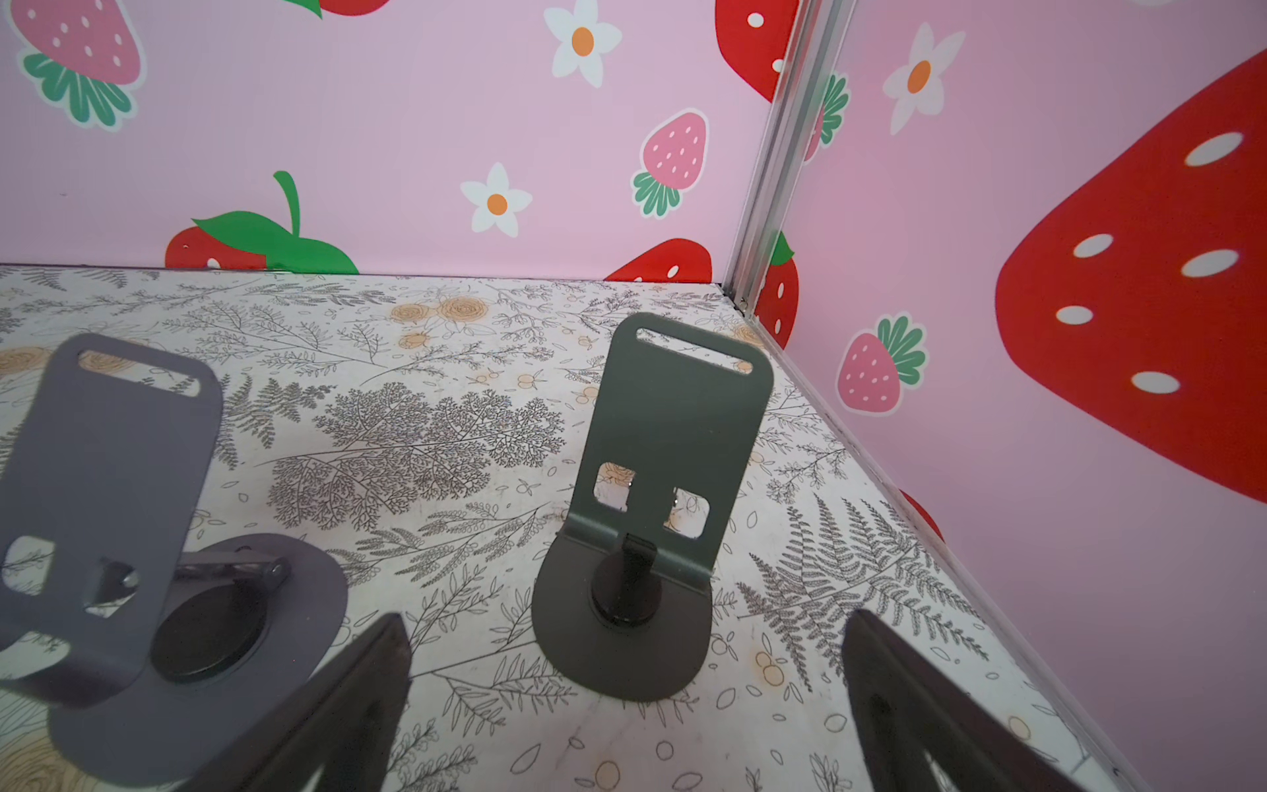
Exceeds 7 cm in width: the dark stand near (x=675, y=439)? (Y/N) N
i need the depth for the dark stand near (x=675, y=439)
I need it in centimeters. Around 15.8 cm
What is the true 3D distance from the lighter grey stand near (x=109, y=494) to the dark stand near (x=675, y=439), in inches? Around 6.3 in
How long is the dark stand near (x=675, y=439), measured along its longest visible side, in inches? Around 5.5 in
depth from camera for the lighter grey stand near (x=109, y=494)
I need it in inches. Around 4.6 in
